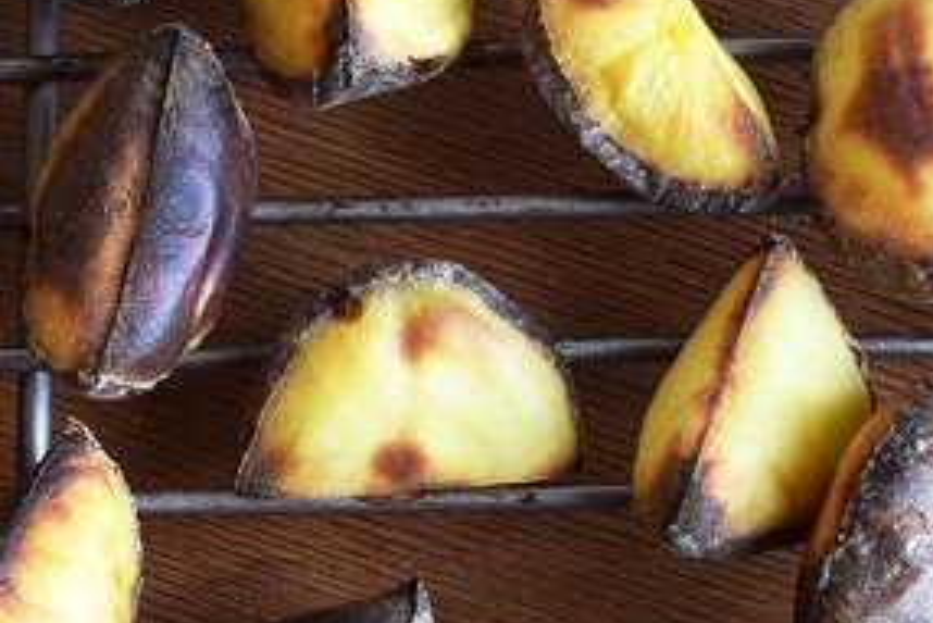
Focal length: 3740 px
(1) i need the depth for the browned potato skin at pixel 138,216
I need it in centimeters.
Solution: about 48.3 centimeters
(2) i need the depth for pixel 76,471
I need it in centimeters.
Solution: about 48.6 centimeters
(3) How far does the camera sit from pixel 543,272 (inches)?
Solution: about 20.6 inches
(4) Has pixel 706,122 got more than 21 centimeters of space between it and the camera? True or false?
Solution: true
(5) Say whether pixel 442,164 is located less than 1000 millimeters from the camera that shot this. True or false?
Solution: true
